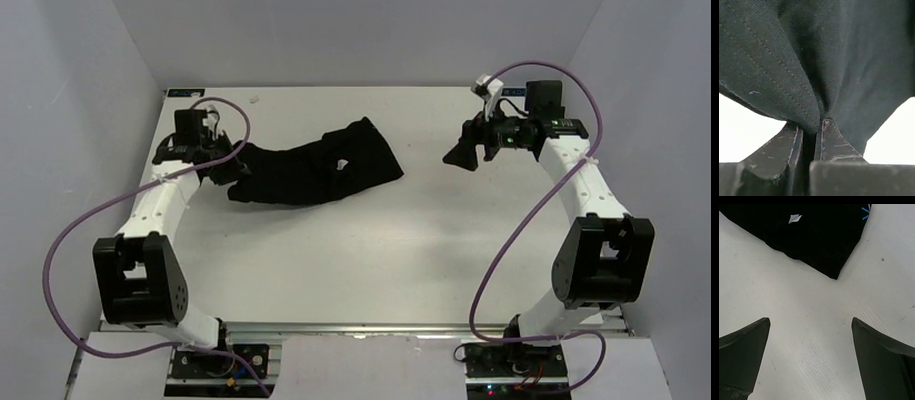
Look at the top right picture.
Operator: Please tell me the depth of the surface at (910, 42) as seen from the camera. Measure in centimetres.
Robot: 30.5 cm
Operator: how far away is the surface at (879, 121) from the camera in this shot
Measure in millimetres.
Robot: 339 mm
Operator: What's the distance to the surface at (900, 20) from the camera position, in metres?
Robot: 0.291 m
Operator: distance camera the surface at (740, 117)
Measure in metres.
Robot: 0.265 m
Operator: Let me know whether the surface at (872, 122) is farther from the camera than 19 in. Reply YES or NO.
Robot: NO
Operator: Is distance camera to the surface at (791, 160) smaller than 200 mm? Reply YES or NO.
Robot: YES
